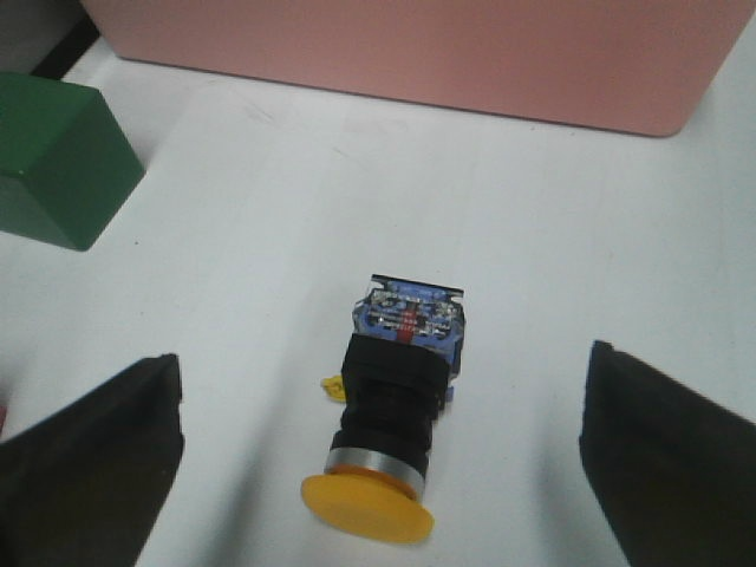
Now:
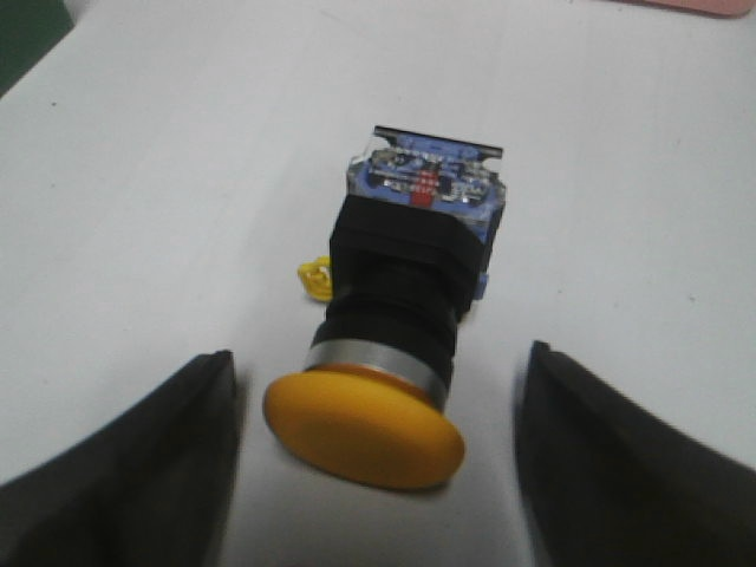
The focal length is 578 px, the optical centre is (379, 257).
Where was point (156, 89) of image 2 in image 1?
[211, 225]
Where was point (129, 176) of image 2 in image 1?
[196, 302]
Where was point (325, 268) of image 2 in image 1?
[340, 383]
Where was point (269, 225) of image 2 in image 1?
[300, 338]
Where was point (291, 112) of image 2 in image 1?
[313, 241]
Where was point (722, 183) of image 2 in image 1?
[644, 291]
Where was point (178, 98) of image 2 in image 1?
[228, 233]
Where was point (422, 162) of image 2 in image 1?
[405, 304]
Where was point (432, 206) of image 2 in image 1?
[412, 341]
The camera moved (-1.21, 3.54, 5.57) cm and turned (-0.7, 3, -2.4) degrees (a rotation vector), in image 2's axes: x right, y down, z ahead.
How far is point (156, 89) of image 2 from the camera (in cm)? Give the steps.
Match in image 1: (211, 225)
Lens distortion: small
Corrected for the turn = (211, 225) rotated by (0.7, -3, 2.4) degrees = (179, 210)
Shift in y = 210 - 89 = 121 px
Pixels from centre = 210 - 257 = -47 px
Depth = (focal length * move down - pixels from centre * move ahead) / shift = (578 * 3.54 - (-47) * 5.57) / 121 = (2046.12 - (-261.79)) / 121 = 2307.91 / 121 = 19.1 cm
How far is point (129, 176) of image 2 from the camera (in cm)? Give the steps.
Match in image 1: (196, 302)
Lens distortion: small
Corrected for the turn = (196, 302) rotated by (0.7, -3, 2.4) degrees = (161, 287)
Shift in y = 287 - 176 = 111 px
Pixels from centre = 287 - 257 = 30 px
Depth = (focal length * move down - pixels from centre * move ahead) / shift = (578 * 3.54 - 30 * 5.57) / 111 = (2046.12 - 167.1) / 111 = 1879.02 / 111 = 16.9 cm
